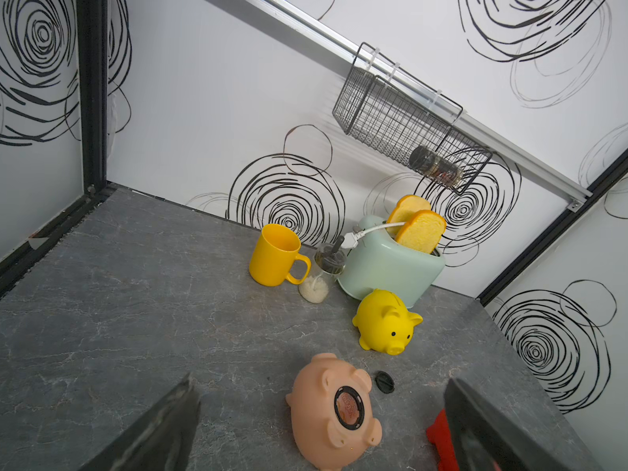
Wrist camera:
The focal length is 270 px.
Query: Lateral offset, tool tip to the yellow piggy bank at pixel (x=384, y=321) in cm? Number only. Use signs: + is left.
Result: -11.8
Query: From the wrist camera view, how far is the pale pink piggy bank at pixel (x=336, y=428) from the fingertips in cm? Number only.
Result: 25.2
Query: Measured only along the gripper's pointing direction, how far away from the fingertips is the yellow piggy bank at pixel (x=384, y=321) in cm? Number only.
Result: 30.9
